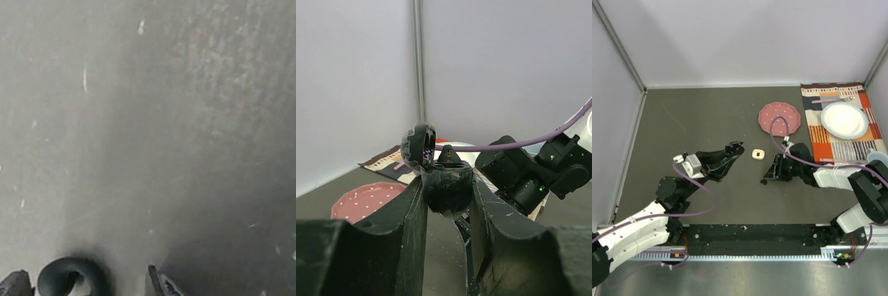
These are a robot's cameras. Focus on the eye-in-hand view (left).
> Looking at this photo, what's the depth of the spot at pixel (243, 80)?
12.3 cm.
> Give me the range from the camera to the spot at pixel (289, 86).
11.7 cm.
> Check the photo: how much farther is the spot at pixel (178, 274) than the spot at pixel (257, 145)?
2.0 cm.
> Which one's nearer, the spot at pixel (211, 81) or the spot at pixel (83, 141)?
The spot at pixel (211, 81).
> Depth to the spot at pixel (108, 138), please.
15.1 cm.
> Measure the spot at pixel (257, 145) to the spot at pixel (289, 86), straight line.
1.5 cm.
